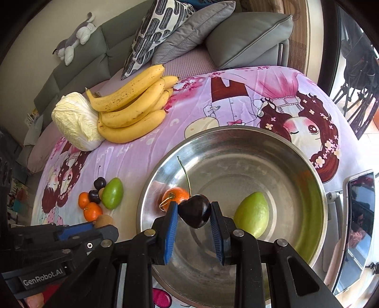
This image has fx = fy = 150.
Can you estimate how wide the dark cherry at (195, 211) actually is? Measure in centimetres.
2.7cm
Looking at this photo, what's the depth of the bowl at (237, 135)? Measure in centimetres.
19.6cm
Need depth of the green mango at (253, 217) from the camera. Measure in centimetres.
13.4cm
Tell me how far into the scene the tangerine at (176, 195) sits, measured from the camera. Measure in centimetres.
17.4cm
How far away does the dark cherry at (195, 211) sit from the point where this was shot? Measure in centimetres.
11.1cm
